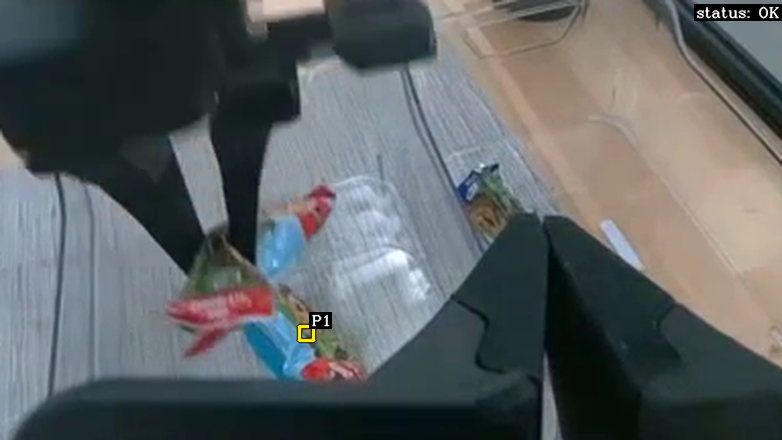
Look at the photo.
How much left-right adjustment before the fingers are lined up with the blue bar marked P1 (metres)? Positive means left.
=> 0.098
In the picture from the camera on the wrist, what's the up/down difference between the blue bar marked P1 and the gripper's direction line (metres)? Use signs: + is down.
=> 0.158
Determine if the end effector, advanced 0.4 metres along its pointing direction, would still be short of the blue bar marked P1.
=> No.
